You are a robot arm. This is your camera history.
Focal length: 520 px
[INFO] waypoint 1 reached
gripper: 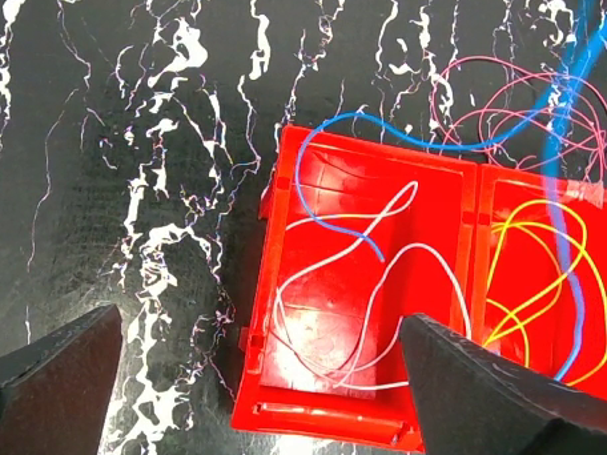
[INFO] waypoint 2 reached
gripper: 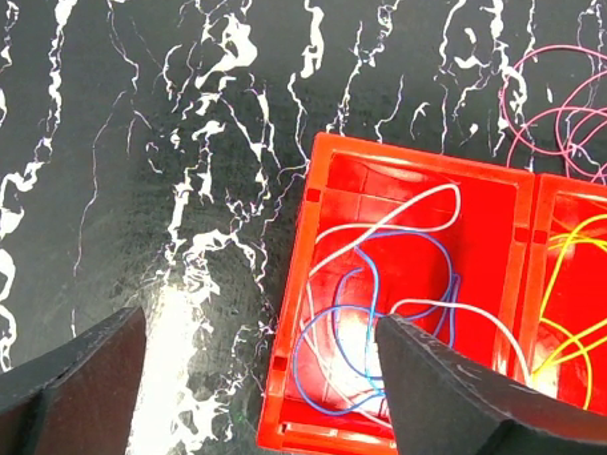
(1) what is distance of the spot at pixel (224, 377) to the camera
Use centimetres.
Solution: around 33.3 centimeters
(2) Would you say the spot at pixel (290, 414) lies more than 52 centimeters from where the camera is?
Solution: no
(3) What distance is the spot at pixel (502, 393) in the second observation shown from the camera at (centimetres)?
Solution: around 9.0 centimeters
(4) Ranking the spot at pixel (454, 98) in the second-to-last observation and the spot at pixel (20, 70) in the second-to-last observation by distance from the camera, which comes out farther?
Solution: the spot at pixel (454, 98) in the second-to-last observation
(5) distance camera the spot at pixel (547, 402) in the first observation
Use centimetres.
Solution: around 8.6 centimeters
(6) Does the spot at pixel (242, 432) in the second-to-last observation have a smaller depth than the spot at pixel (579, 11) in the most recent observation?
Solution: yes
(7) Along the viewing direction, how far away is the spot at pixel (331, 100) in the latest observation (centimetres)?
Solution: around 36.7 centimeters
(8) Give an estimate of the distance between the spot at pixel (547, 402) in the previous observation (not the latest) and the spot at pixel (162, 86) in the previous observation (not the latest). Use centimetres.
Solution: around 34.5 centimeters
